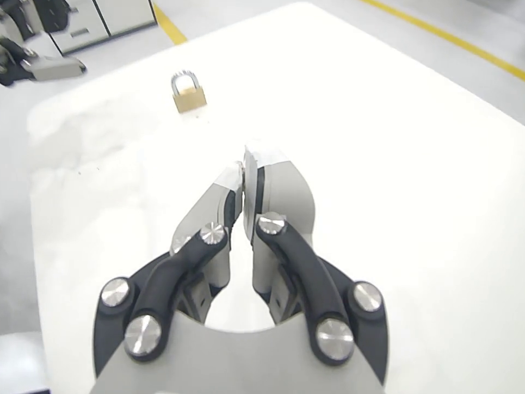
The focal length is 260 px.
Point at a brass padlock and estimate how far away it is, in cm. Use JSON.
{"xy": [187, 94], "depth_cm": 37.2}
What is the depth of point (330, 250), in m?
0.246
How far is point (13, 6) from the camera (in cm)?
27.0
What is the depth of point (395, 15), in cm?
182.8
